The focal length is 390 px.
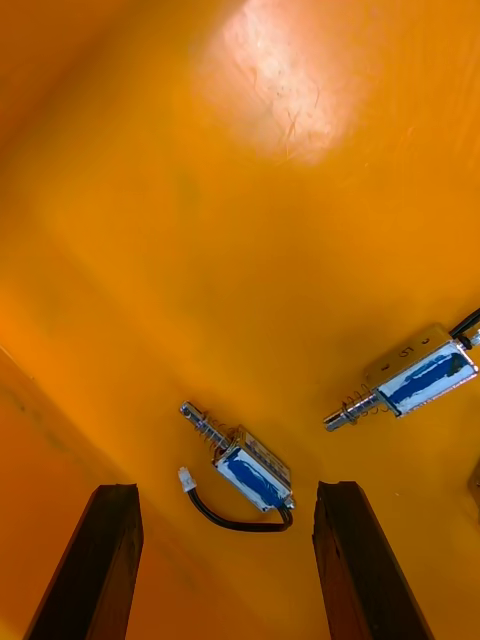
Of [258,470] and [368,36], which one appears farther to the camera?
[258,470]

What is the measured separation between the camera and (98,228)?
0.138 m

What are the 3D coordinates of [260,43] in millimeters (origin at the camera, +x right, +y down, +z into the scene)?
(9, -78, 114)

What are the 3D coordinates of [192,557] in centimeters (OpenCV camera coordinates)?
(-1.7, 11.3, 17.8)

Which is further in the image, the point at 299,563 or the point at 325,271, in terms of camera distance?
the point at 299,563

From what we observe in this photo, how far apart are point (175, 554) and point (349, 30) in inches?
8.13

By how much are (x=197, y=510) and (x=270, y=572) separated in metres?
0.046

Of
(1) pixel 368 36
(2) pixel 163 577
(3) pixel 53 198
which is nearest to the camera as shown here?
(1) pixel 368 36

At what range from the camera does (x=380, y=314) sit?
5.30 inches

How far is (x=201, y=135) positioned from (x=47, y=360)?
104mm

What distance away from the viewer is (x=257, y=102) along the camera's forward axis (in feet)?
0.390

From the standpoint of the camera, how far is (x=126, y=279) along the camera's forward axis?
0.467 feet

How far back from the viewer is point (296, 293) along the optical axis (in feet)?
0.446

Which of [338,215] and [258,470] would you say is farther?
[258,470]

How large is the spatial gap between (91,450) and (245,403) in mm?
71

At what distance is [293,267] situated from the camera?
5.25 inches

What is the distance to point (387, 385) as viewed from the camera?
12.7cm

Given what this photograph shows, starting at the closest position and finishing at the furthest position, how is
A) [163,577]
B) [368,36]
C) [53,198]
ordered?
[368,36], [53,198], [163,577]

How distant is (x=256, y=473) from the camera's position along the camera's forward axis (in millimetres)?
147

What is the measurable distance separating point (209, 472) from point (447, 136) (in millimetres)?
149

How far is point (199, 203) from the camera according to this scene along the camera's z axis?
0.429 ft

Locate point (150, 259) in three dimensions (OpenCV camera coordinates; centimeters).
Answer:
(-2.8, -1.8, 13.9)
